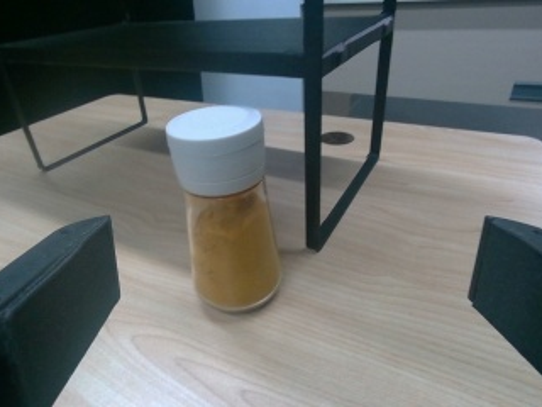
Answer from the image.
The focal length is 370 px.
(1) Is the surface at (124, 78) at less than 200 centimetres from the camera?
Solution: Yes
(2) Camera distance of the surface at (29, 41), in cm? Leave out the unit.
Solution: 47.2
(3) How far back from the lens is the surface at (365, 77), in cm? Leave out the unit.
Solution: 168.2
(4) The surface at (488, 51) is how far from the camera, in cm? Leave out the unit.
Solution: 141.1
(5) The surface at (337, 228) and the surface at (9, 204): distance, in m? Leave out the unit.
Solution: 0.416
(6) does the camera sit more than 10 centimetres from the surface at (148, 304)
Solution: Yes
